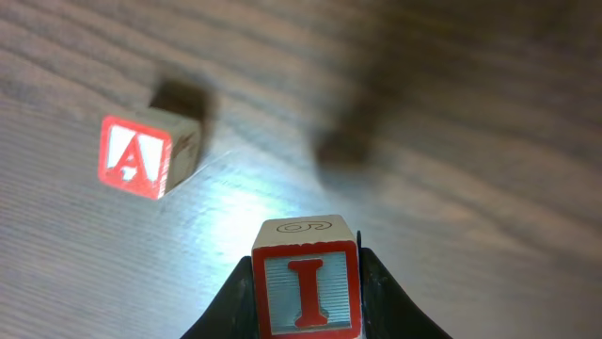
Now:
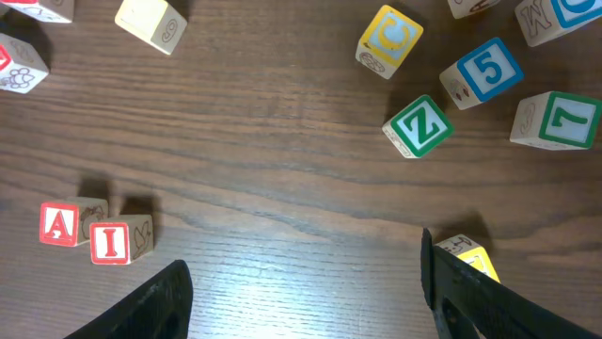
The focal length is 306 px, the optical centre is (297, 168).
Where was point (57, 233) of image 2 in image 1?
[130, 171]
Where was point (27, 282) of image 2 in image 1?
[65, 217]
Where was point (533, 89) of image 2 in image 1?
out of view
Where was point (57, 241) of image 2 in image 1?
[129, 185]
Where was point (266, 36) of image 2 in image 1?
out of view
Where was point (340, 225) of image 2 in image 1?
[571, 238]
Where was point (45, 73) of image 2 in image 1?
out of view
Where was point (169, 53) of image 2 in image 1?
out of view
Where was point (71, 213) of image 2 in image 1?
[158, 143]
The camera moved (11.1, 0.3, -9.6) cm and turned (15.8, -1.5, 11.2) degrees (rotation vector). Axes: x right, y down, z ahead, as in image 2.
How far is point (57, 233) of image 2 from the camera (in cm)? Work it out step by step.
Match in image 1: (130, 171)
Lens distortion: small
Without the rotation = (130, 171) rotated by (-15.8, 1.5, -11.2) degrees = (143, 291)
Disparity in x = 143 − 57 = 86 px
Pixels from centre = 143 − 297 = -154 px
Depth = (focal length × move right − pixels from centre × move ahead) / disparity = (306 × 11.1 − (-154) × (-9.6)) / 86 = (3396.6 − 1478.4) / 86 = 1918.2 / 86 = 22.3 cm
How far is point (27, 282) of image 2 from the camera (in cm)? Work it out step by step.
Match in image 1: (65, 217)
Lens distortion: small
Without the rotation = (65, 217) rotated by (-15.8, 1.5, -11.2) degrees = (77, 357)
Disparity in y = 357 − 282 = 75 px
Pixels from centre = 357 − 168 = 189 px
Depth = (focal length × move down − pixels from centre × move ahead) / disparity = (306 × 0.3 − 189 × (-9.6)) / 75 = (91.8 − (-1814.4)) / 75 = 1906.2 / 75 = 25.4 cm
